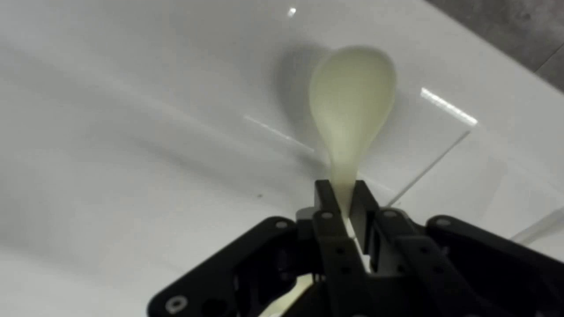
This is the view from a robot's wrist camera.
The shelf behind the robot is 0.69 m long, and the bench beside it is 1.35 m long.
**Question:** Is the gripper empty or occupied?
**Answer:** Occupied

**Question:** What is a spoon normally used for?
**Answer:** It is used for scooping, stirring or serving food.

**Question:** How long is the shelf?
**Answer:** The shelf is 0.69 m long.

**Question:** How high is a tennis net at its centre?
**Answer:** About 0.91 m (3 feet)

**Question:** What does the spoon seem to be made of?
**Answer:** Smooth, pale plastic

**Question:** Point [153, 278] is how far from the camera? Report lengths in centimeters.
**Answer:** Approx. 27.8 centimetres

